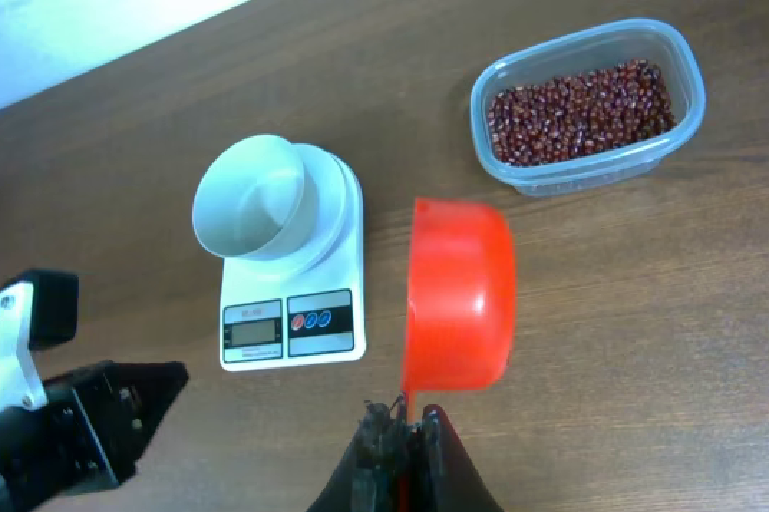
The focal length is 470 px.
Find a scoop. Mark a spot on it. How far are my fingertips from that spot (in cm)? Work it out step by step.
Where the fingertips would meet: pixel (412, 428), depth ≈ 9.5 cm
Scoop: pixel (464, 264), depth ≈ 9.5 cm
Forward = object depth - fingertip depth = 9.5 - 9.5 = 0.0 cm
Right of the fingertips ≈ 1.1 cm
Down from the fingertips ≈ -3.3 cm
Straight-line distance = √(forward² + right² + down²) = √(0.0² + 1.1² + (-3.3)²) = 3.5 cm
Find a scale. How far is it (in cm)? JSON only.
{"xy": [291, 294], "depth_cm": 44.1}
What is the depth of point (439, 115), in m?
0.476
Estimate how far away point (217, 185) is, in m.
0.447
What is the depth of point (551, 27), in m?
0.463
